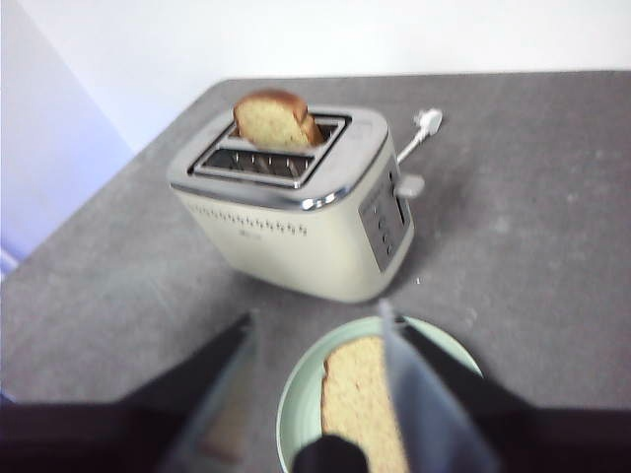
I want to know the distance between the gripper fingertips and the plate @ 297,395.
A) 24.2 centimeters
B) 37.5 centimeters
C) 58.0 centimeters
D) 15.7 centimeters

B)

lateral delta fingertips to the bread @ 360,404
A) left by 3.5 centimeters
B) right by 3.5 centimeters

B)

In gripper-forward terms, how far away is the bread @ 360,404 from the tips?
A) 12.2 centimeters
B) 23.4 centimeters

B)

